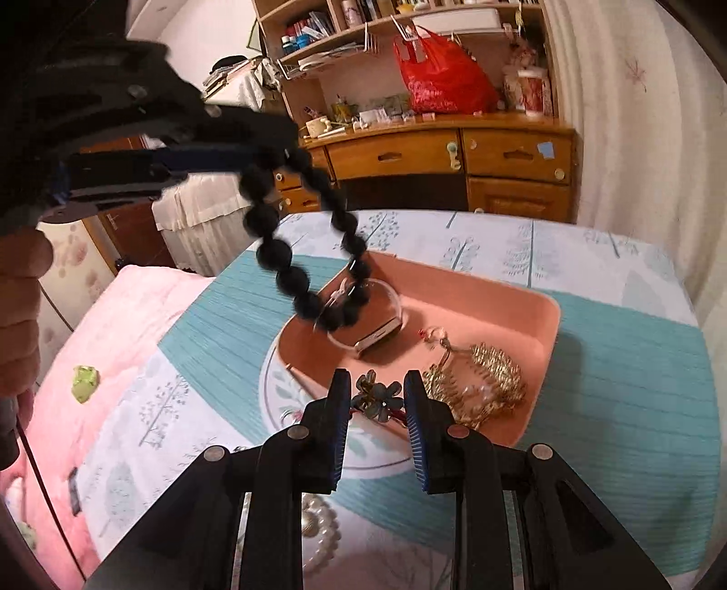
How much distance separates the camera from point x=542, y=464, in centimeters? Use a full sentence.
The depth at point x=542, y=464 is 5.9 centimeters.
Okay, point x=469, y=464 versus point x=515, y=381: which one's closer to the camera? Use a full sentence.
Of point x=469, y=464 and point x=515, y=381, the camera is closer to point x=469, y=464.
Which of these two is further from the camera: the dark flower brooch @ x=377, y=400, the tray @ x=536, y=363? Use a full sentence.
In terms of distance to the camera, between the dark flower brooch @ x=377, y=400 and the tray @ x=536, y=363 the larger belongs to the tray.
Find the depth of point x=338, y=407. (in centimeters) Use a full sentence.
Point x=338, y=407 has a depth from the camera of 9.1 centimeters.
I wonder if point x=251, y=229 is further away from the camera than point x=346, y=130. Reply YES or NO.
NO
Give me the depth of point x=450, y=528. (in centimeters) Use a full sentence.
From the lens, point x=450, y=528 is about 12.3 centimeters away.
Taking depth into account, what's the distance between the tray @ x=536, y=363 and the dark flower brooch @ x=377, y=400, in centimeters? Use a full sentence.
The dark flower brooch @ x=377, y=400 lies at a distance from the tray @ x=536, y=363 of about 13.5 centimeters.
